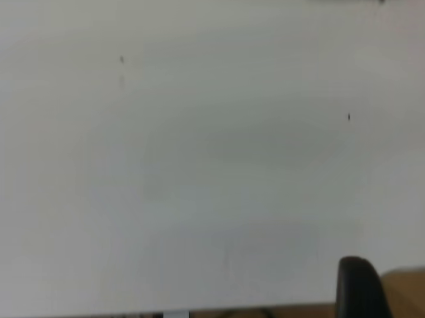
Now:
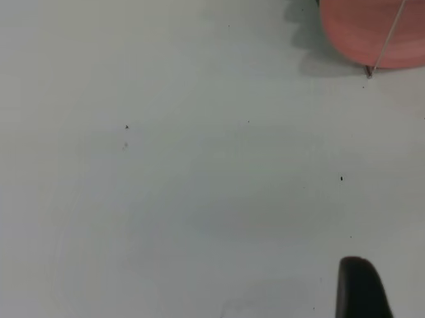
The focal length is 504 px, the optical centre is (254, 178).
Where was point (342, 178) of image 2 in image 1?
[348, 116]
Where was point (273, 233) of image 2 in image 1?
[276, 172]
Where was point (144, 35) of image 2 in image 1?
out of view
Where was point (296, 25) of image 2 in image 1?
out of view
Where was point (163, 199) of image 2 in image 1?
[163, 136]
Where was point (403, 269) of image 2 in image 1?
[407, 210]
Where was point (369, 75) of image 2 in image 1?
[382, 0]
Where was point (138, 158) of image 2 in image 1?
[135, 91]
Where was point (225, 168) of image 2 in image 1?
[227, 103]
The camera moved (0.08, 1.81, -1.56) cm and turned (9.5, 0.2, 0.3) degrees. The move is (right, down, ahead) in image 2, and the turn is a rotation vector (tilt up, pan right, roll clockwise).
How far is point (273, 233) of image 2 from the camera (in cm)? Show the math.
Same point in image 1: (276, 172)
Lens distortion: small
With the camera's turn undone = (276, 172) rotated by (-9.5, -0.2, -0.3) degrees = (275, 256)
Disparity in y = 256 - 233 = 23 px
Pixels from centre = 256 - 178 = 78 px
Depth = (focal length * move down - pixels from centre * move ahead) / disparity = (504 * 1.81 - 78 * (-1.56)) / 23 = (912.24 - (-121.68)) / 23 = 1033.92 / 23 = 45.0 cm
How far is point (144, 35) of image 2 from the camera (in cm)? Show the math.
Same point in image 1: out of view, so can't triangulate
Depth by eye ~ 55.4 cm
